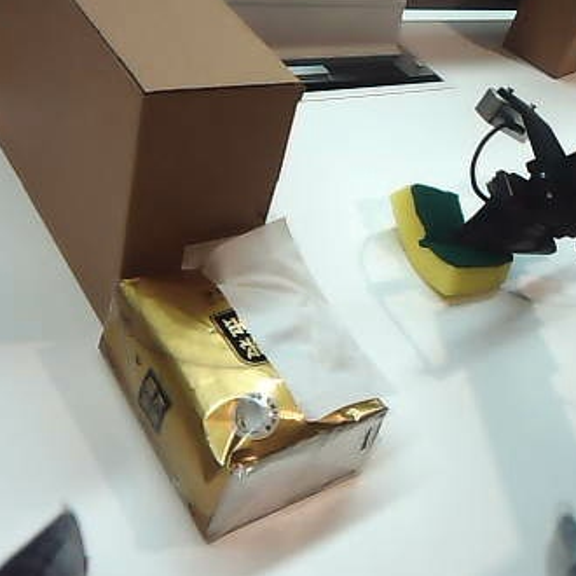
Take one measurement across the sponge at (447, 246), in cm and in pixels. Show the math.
Physical size: about 10.5 cm
Edge pixels: (398, 192), (487, 290)
Size in pixels = sqrt((487 - 398)^2 + (290 - 192)^2) = 132 px
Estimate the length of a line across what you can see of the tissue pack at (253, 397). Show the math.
Physical size: about 14.1 cm
Edge pixels: (186, 270), (307, 497)
Size in pixels = sqrt((307 - 186)^2 + (497 - 270)^2) = 257 px
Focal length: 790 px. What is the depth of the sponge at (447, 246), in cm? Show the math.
Distance = focal length * physical size / size in pixels = 790 * 10.5 / 132 = 62.8 cm
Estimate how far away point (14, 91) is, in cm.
52.6
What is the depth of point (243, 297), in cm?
44.2
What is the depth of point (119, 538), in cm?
38.0
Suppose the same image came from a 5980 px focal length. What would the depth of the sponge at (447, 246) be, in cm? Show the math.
Distance = focal length * physical size / size in pixels = 5980 * 10.5 / 132 = 475.7 cm
